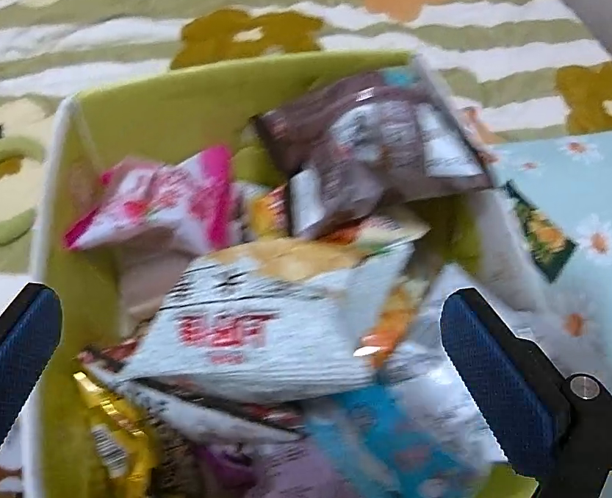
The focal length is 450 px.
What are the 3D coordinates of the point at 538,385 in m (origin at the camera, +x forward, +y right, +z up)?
(0.077, 0.045, -0.028)

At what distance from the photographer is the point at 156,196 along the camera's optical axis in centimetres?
26.7

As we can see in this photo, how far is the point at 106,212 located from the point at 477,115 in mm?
634

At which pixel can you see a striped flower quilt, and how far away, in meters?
[122,20], 0.703 meters

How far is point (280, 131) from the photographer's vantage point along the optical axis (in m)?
0.292

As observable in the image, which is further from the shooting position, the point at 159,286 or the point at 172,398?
the point at 159,286

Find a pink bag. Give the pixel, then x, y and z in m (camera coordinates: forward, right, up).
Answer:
(166, 204), at (0.266, -0.085, 0.026)

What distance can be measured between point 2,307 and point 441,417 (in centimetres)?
55.2

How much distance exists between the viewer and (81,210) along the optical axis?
0.848ft

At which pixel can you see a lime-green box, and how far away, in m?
(181, 86), 0.272 m

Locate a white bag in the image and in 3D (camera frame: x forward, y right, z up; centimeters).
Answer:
[254, 321], at (18.6, -2.1, -3.0)

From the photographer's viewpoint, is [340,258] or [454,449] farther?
[340,258]

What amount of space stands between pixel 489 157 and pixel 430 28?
18.61 inches

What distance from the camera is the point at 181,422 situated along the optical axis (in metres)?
0.219

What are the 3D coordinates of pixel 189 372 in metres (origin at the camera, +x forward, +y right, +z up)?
(0.190, -0.049, -0.056)

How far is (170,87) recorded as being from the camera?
0.887 feet

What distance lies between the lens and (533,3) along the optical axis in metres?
0.834

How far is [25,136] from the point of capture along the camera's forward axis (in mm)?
588

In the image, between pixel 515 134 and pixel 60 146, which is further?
pixel 515 134

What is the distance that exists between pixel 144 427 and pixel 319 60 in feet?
0.830

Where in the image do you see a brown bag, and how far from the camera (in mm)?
[372, 145], 234 mm

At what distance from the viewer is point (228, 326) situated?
187 millimetres
